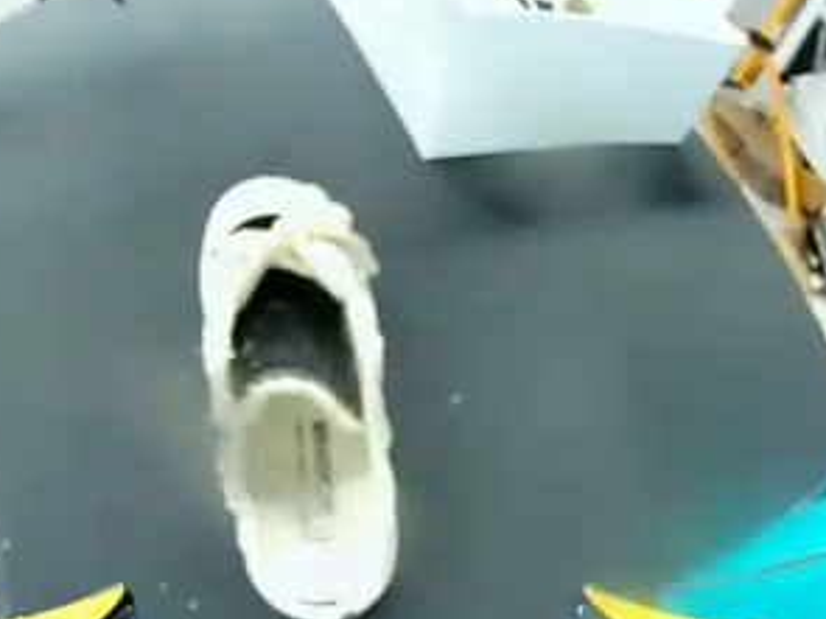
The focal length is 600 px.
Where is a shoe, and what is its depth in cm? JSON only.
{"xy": [295, 418], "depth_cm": 30.7}
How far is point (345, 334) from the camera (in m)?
0.290
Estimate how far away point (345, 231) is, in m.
0.300
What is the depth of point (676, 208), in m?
0.455
